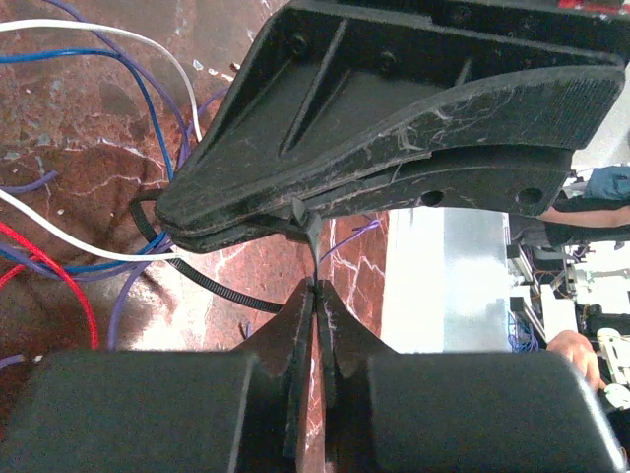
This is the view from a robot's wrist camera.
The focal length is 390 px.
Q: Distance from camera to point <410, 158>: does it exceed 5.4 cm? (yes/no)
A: yes
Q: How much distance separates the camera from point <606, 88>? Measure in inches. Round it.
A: roughly 4 in
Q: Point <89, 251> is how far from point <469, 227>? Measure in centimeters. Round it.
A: roughly 53 cm
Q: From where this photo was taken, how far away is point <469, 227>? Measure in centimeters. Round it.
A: roughly 57 cm
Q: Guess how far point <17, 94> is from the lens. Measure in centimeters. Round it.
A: roughly 13 cm
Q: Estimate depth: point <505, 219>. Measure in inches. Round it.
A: roughly 33 in
